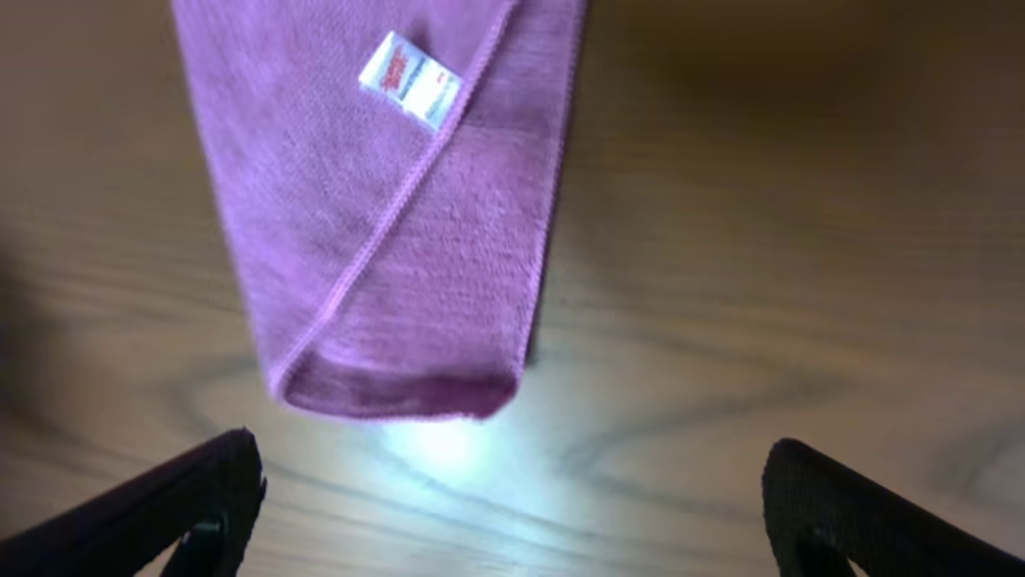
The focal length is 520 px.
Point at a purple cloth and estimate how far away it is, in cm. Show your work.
Location: (386, 217)
Endpoints: (220, 209), (551, 209)
Span in pixels = 551 − 220 = 331 px
Physical span ≈ 13.8 cm
Distance = focal length × physical span ÷ span in pixels = 520 × 13.8 ÷ 331 = 21.7 cm
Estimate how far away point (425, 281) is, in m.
0.214
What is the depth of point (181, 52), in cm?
22.0
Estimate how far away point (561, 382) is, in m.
0.214
